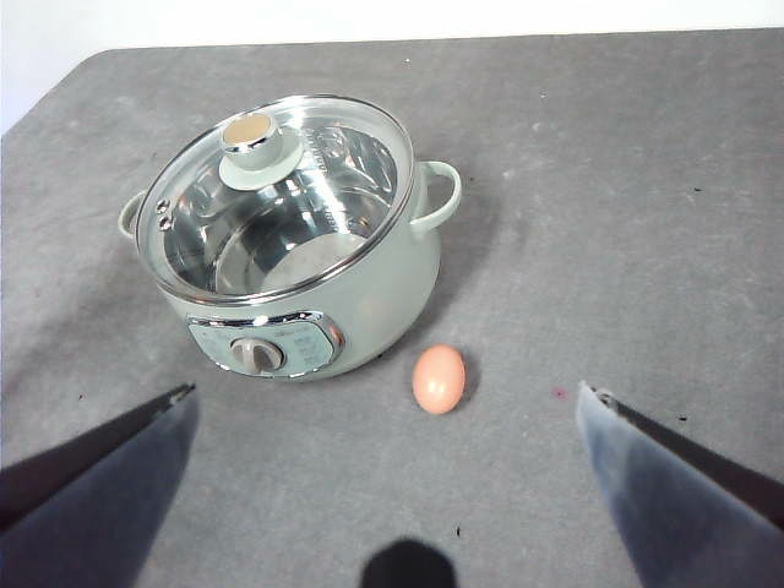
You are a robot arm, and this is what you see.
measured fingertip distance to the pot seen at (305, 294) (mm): 267
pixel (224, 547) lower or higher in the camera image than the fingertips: lower
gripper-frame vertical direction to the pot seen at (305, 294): down
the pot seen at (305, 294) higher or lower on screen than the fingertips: higher
